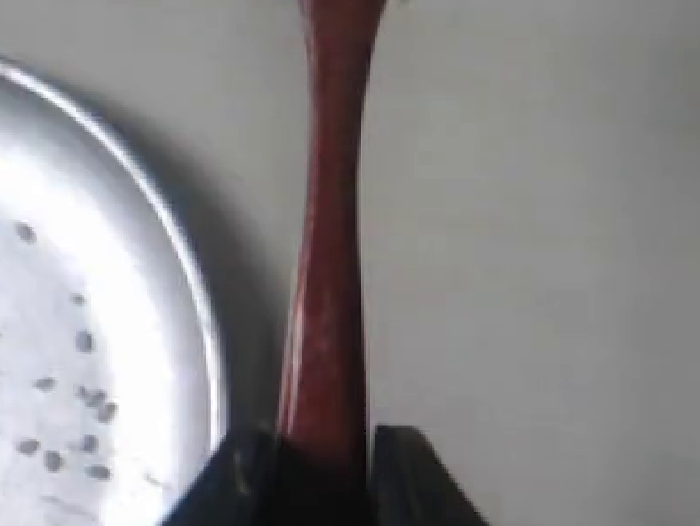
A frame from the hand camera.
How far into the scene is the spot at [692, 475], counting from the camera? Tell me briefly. Approximately 20.7 cm.
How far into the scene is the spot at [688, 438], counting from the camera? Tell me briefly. Approximately 20.9 cm.
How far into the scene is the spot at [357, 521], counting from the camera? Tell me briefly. Approximately 10.1 cm.
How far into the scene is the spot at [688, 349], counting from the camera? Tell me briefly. Approximately 21.3 cm.
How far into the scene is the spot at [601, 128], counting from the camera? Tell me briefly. Approximately 22.6 cm.
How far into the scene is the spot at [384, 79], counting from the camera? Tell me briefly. Approximately 23.3 cm.
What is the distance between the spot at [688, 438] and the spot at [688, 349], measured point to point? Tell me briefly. Close to 2.1 cm.
